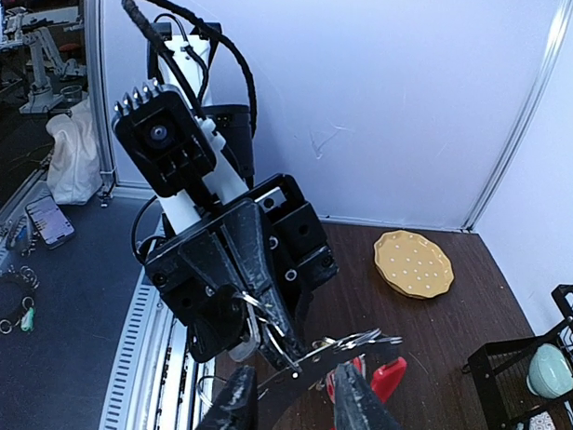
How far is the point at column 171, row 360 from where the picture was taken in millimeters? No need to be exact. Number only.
432
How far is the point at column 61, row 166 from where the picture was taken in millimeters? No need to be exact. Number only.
589
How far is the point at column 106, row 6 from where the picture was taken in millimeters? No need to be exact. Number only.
460
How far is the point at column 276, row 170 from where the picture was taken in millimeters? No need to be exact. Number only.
740
